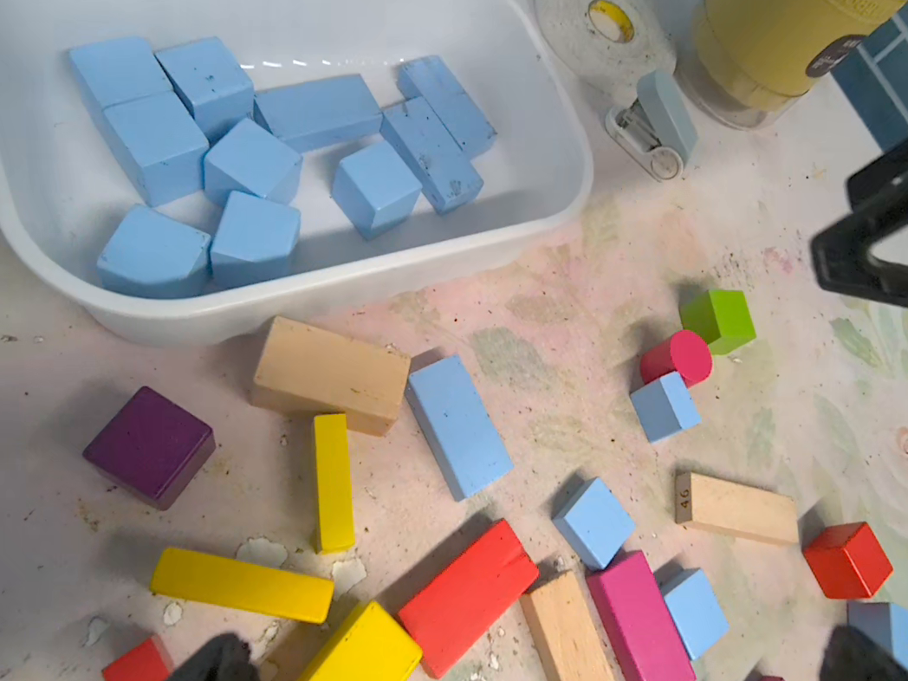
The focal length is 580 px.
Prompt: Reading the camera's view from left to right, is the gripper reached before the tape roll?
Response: Yes

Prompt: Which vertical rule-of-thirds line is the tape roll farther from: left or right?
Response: Left

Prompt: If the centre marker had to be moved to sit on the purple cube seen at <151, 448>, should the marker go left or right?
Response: Left

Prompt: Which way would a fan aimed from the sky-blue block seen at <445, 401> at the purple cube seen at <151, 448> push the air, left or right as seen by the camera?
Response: Left

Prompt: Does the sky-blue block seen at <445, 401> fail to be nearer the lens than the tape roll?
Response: No

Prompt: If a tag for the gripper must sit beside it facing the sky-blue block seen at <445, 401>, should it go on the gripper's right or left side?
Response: Left

